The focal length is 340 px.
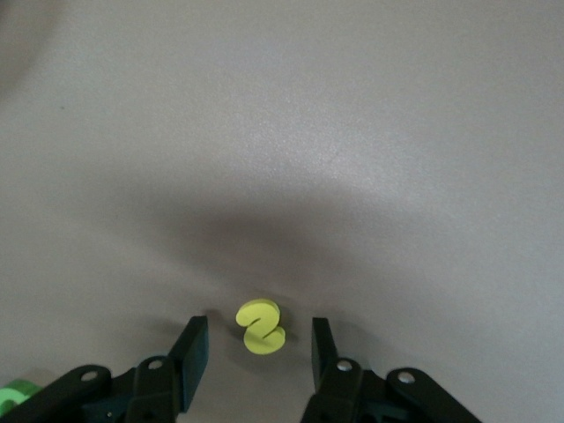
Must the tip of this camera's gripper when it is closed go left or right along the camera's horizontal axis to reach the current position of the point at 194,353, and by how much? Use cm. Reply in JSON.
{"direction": "left", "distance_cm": 2.5}

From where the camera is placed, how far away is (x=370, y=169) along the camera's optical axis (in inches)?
6.28

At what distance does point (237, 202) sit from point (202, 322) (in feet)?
0.186

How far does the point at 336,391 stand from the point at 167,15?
0.171 m

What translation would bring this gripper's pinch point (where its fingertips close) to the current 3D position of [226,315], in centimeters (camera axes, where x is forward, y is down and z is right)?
(0.4, -0.9, -1.7)

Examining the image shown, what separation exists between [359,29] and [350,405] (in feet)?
0.494

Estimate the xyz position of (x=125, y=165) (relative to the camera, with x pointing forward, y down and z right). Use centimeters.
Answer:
(16.4, -2.3, -7.7)

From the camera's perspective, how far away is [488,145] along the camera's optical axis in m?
0.156

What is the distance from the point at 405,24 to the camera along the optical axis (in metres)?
0.154

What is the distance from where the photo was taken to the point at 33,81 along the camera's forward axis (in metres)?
0.162

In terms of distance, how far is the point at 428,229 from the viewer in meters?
0.161

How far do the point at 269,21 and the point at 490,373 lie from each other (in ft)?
0.651

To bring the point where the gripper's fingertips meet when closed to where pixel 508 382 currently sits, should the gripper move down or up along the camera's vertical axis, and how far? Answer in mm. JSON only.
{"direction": "down", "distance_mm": 23}

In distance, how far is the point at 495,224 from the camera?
0.522 ft

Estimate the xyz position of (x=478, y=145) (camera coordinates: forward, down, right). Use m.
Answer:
(0.157, -0.031, 0.090)

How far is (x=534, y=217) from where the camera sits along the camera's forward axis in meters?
0.158

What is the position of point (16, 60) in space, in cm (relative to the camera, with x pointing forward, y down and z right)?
(16.2, -7.3, -12.8)

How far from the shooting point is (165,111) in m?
0.161

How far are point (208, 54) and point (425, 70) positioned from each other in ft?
0.329

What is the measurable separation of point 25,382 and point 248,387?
11.5 cm

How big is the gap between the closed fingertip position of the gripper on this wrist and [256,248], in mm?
42

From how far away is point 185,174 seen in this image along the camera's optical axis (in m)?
0.163
